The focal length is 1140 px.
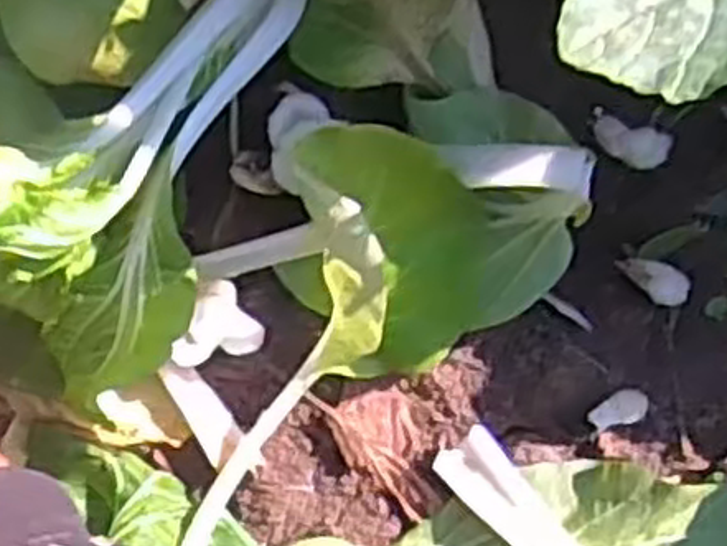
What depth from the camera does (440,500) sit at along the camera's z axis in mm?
476

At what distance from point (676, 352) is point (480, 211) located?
10.5cm

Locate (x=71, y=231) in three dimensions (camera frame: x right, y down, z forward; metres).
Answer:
(-0.105, -0.015, 0.404)

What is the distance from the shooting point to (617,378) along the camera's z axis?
484 millimetres

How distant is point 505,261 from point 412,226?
0.125ft

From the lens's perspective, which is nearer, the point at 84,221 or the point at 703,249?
the point at 84,221

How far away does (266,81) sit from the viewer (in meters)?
0.466

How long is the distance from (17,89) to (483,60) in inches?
7.36

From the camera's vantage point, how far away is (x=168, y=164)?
0.432m

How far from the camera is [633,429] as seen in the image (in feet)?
1.578

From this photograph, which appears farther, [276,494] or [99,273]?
[276,494]

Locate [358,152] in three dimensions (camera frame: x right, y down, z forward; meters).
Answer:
(-0.002, -0.046, 0.445)

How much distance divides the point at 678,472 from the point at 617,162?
129mm

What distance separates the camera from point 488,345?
18.77 inches

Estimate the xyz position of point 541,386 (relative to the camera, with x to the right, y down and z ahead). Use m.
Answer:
(0.072, 0.047, 0.481)

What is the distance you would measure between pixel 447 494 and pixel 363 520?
0.124ft

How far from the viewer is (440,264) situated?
1.510ft

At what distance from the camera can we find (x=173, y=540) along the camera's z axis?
457mm

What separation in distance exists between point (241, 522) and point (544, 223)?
0.177 m

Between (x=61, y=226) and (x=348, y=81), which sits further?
(x=348, y=81)

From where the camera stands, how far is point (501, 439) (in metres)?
0.481
